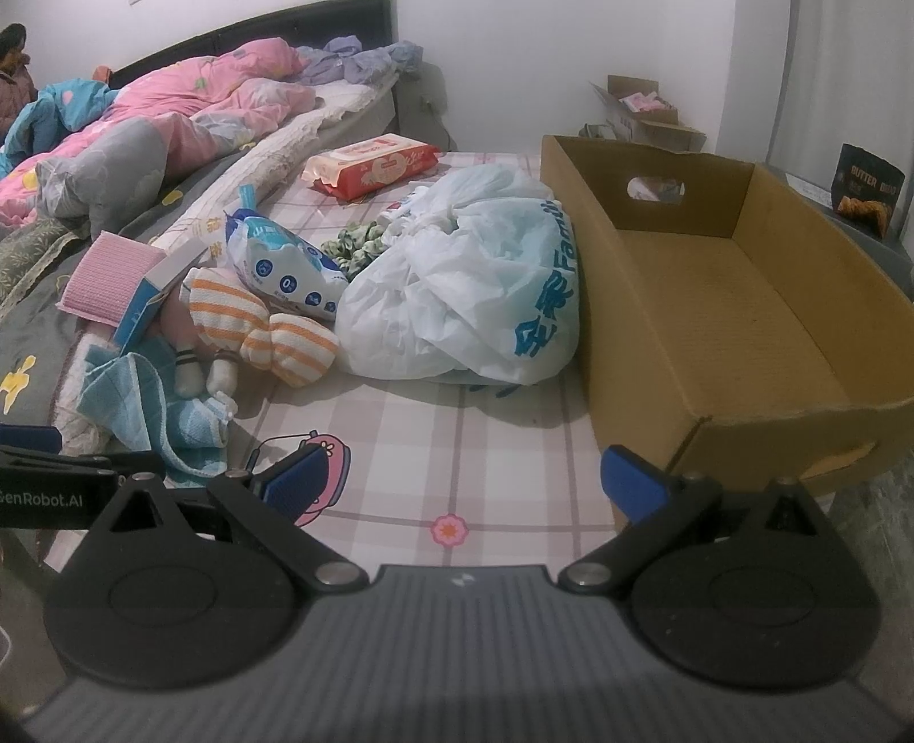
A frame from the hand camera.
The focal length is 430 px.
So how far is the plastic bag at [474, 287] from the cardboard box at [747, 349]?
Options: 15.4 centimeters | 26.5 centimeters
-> 26.5 centimeters
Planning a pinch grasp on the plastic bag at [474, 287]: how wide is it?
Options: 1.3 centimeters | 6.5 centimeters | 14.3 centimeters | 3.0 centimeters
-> 14.3 centimeters
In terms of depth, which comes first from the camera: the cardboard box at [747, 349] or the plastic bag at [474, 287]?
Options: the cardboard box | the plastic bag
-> the plastic bag
